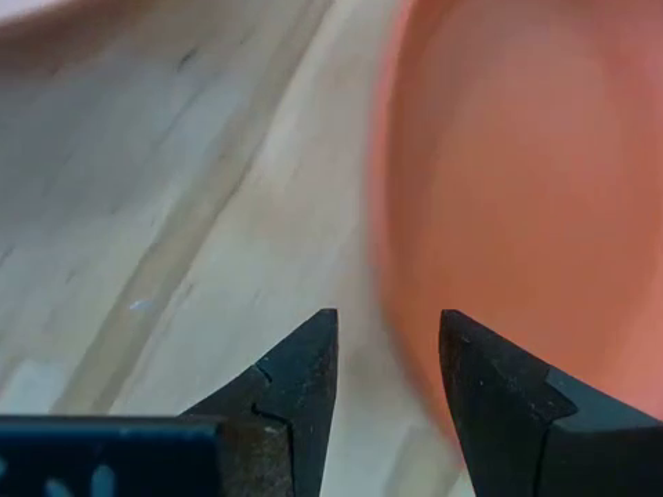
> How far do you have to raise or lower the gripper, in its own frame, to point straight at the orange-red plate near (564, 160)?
up by 0.031 metres
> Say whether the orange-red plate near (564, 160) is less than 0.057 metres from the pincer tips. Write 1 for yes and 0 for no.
0
